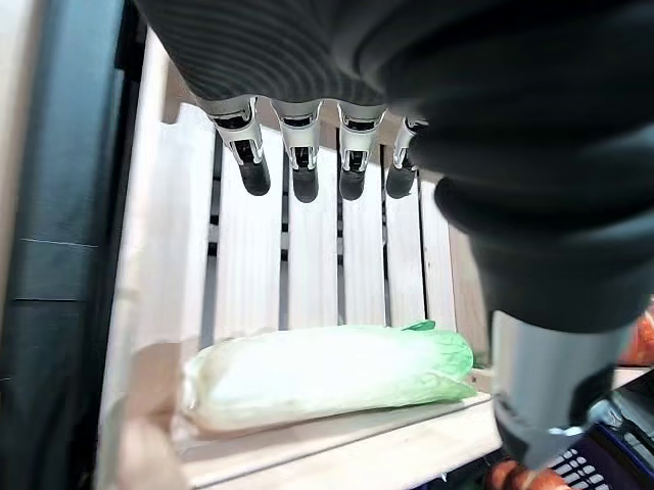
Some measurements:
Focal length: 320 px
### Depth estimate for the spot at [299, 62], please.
7.3 centimeters.

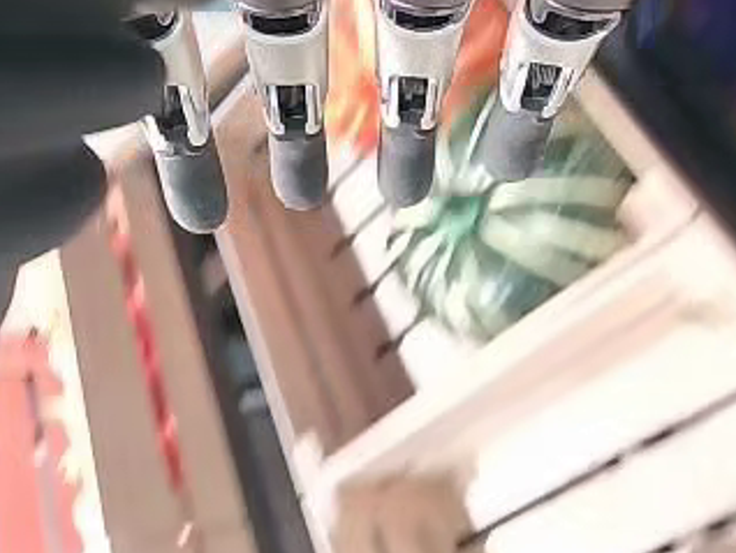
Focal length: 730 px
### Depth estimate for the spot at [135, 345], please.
67.4 centimeters.

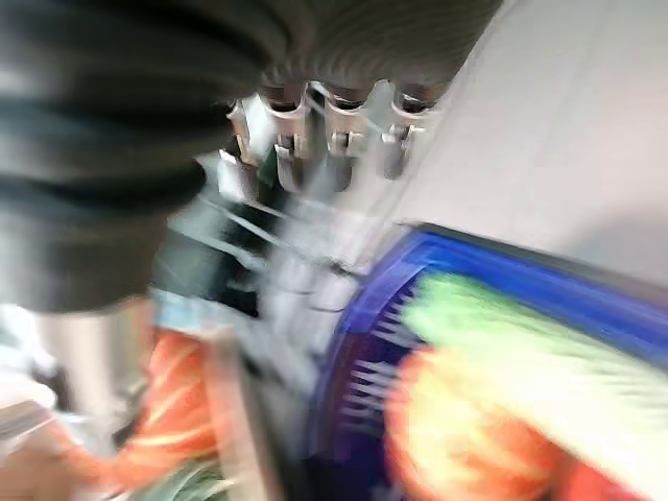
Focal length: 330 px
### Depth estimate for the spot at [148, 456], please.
43.3 centimeters.

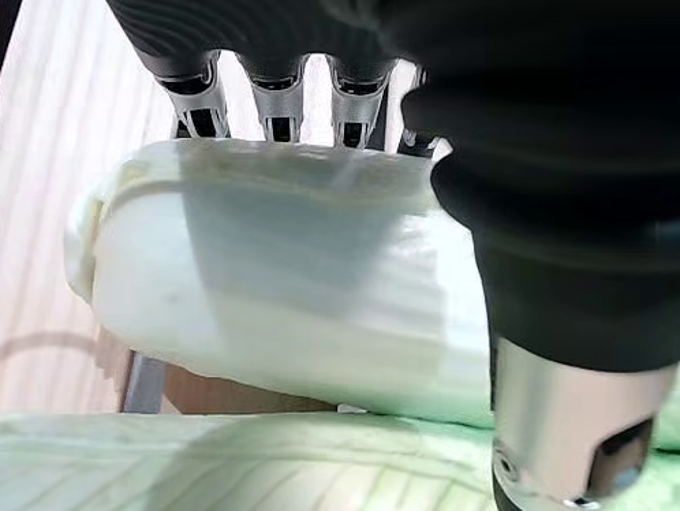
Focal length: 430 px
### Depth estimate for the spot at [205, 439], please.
10.4 centimeters.

